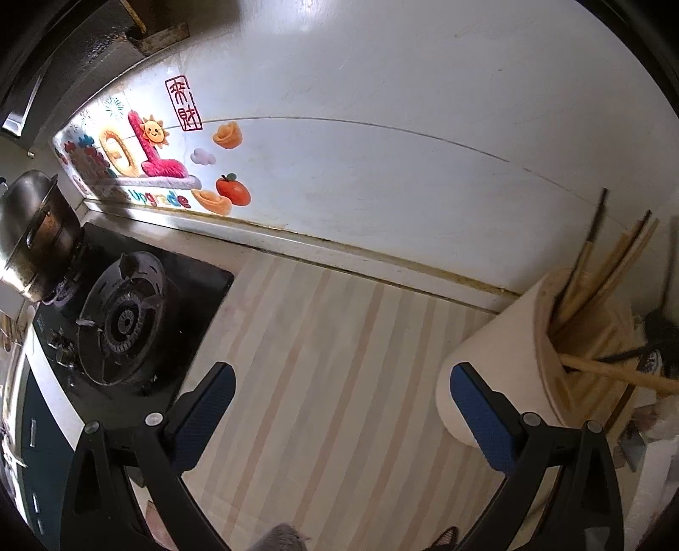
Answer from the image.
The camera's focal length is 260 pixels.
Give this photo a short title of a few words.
Gripper above a kitchen counter
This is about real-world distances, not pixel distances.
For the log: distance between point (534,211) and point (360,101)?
7.2 inches
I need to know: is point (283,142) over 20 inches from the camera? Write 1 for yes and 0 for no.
0
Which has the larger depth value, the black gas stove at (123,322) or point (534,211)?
The black gas stove at (123,322)
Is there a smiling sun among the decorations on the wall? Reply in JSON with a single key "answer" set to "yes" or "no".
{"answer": "yes"}
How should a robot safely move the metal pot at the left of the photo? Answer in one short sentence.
Grip it firmly by its handles and keep it level, in case it is hot or full.
